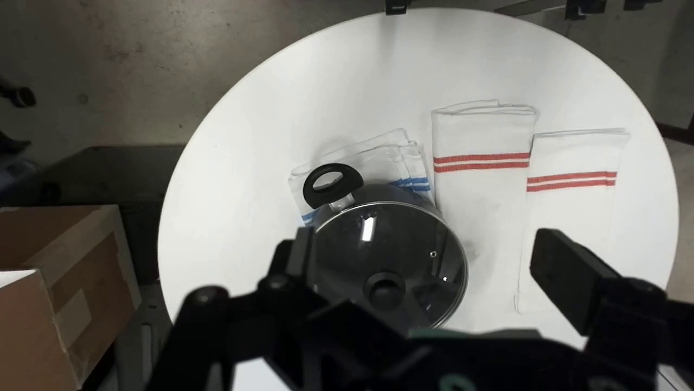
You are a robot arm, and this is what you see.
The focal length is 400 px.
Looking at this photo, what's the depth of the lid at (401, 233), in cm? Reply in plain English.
Looking through the camera, the lid at (401, 233) is about 56.2 centimeters away.
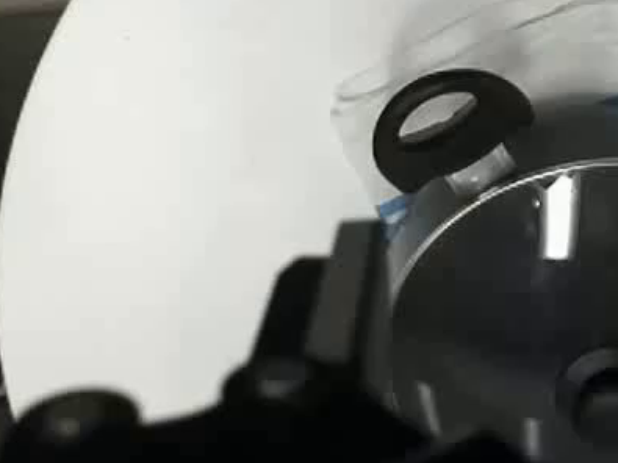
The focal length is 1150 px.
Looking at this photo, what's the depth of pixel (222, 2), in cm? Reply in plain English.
Looking through the camera, pixel (222, 2) is about 67.3 centimeters away.
